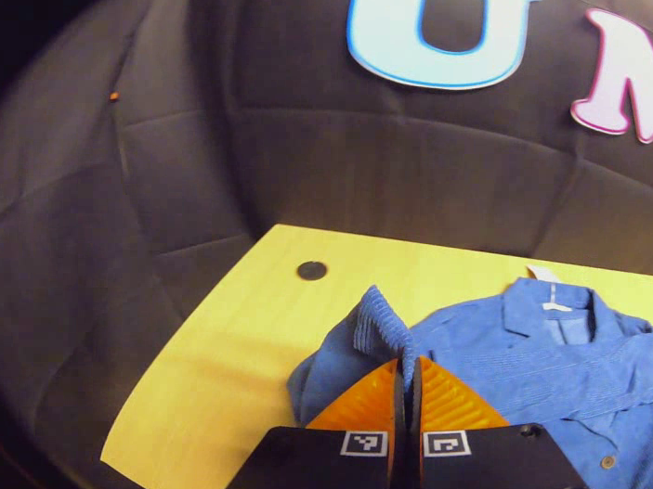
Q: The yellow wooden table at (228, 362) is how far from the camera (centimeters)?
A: 34.8 centimeters
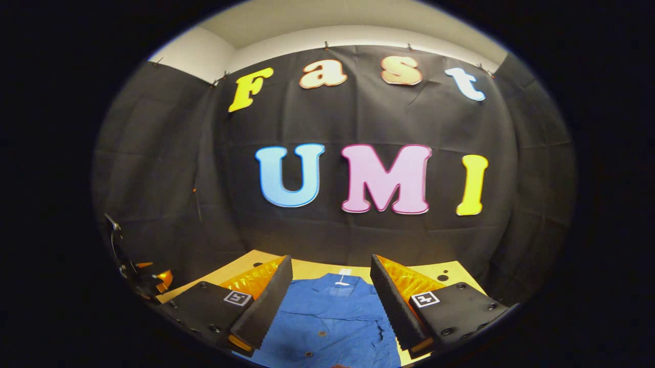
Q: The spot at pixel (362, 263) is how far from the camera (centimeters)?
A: 70.0 centimeters
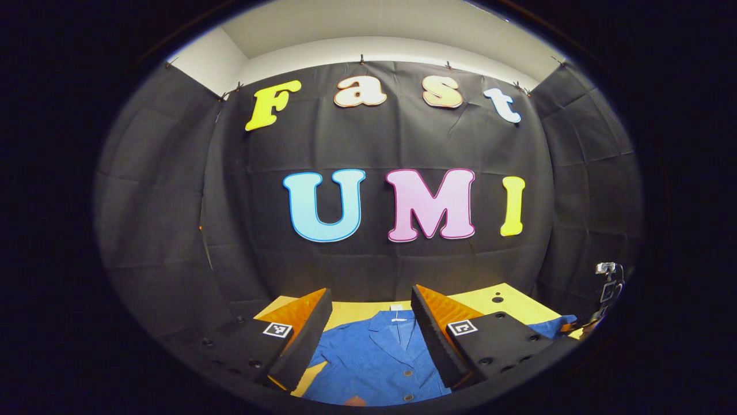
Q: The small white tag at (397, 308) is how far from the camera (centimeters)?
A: 62.1 centimeters
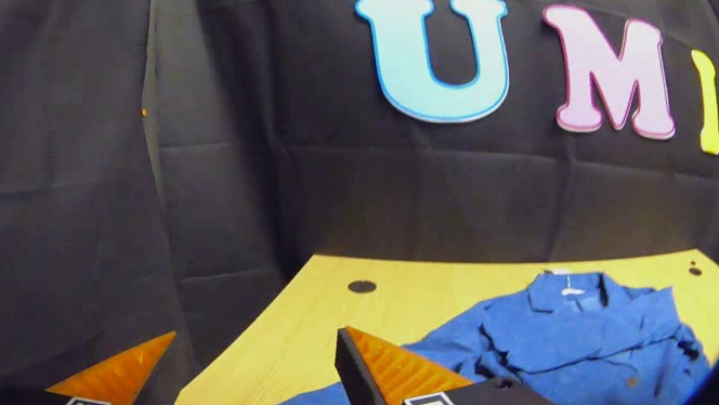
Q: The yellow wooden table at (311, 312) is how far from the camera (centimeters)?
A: 50.8 centimeters
